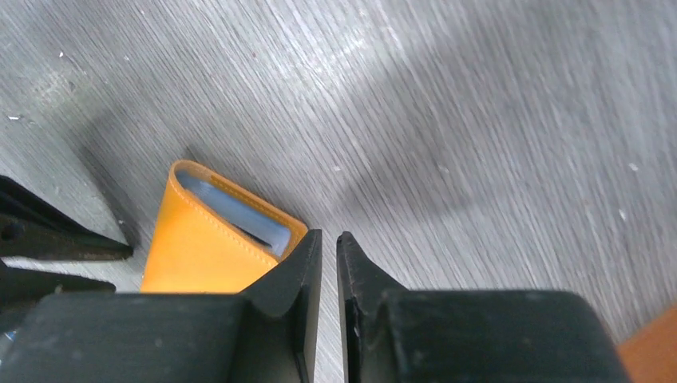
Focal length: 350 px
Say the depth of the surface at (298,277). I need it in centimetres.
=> 9.3 cm
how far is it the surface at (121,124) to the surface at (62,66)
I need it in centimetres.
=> 3.7 cm
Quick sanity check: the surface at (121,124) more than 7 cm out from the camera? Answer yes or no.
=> yes
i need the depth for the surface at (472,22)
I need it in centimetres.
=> 12.4 cm
